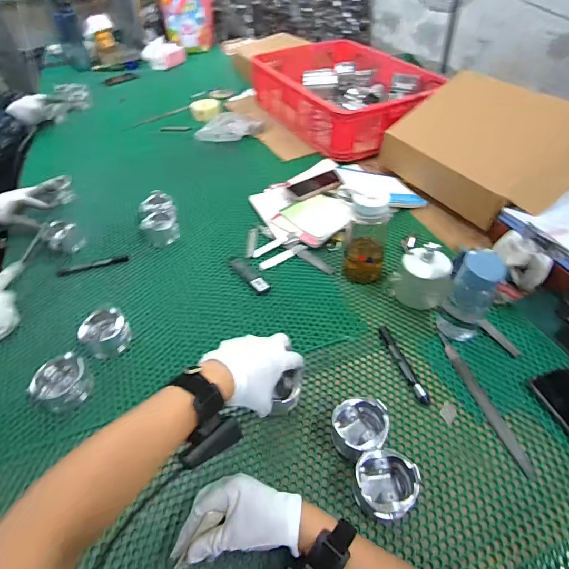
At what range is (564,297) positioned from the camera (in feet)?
2.118

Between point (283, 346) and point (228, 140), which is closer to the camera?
point (283, 346)

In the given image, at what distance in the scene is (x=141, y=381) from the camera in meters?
0.591

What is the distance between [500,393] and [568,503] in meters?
0.147

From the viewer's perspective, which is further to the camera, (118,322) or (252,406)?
(118,322)

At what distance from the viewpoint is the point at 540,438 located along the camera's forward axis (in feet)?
1.667

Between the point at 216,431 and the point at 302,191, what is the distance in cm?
64.4

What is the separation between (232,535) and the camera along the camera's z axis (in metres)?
0.388

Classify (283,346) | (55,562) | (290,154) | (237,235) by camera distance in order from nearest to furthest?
(55,562), (283,346), (237,235), (290,154)

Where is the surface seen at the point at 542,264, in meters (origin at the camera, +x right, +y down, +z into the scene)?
(0.458, -0.035, 0.654)

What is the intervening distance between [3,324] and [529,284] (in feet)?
3.082

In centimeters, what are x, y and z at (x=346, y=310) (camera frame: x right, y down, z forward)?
(11.3, 4.8, 67.2)

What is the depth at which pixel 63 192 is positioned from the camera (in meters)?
0.940

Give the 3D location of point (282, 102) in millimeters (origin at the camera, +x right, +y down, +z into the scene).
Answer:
(-6, -588, 1193)

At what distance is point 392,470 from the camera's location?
0.475 metres

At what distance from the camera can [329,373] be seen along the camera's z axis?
593 mm

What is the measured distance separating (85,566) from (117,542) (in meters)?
0.039

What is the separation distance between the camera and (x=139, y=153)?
1.121 meters

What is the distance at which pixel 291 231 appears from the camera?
2.664ft

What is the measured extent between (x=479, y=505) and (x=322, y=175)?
0.738 m

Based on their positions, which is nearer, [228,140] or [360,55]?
[228,140]

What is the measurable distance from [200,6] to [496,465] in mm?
2155

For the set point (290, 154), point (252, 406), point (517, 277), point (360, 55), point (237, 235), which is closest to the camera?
point (252, 406)
